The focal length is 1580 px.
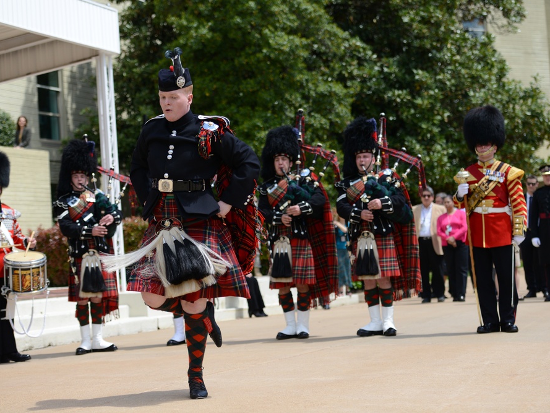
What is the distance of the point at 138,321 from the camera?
2040 cm

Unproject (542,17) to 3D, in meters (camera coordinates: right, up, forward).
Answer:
(9.93, 7.04, 58.75)

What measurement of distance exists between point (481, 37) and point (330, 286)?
31.4 meters

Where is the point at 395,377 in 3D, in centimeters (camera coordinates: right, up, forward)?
(75, -107, 989)

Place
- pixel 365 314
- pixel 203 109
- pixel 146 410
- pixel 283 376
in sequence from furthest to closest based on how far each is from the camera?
pixel 203 109
pixel 365 314
pixel 283 376
pixel 146 410

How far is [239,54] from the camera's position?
111ft

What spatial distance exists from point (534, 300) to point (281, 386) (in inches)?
599

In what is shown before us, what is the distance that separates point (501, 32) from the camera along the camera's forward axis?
5289 cm

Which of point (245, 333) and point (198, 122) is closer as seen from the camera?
point (198, 122)

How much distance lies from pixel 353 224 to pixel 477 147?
4.97ft

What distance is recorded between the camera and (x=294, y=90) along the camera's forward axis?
33.8 metres

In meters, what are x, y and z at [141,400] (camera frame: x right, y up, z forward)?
(-0.76, -1.11, 9.04)

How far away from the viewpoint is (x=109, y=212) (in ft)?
53.8

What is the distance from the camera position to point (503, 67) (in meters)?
40.4

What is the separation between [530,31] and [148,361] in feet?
151

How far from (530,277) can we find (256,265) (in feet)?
15.5

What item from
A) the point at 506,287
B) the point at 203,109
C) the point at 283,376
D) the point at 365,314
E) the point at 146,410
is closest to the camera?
the point at 146,410

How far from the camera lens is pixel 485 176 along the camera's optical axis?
14.7 metres

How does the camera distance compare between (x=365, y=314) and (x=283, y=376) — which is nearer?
(x=283, y=376)

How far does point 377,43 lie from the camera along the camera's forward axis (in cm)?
4008

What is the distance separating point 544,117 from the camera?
132 ft

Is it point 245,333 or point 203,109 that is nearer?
point 245,333

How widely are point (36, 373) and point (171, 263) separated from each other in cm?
423
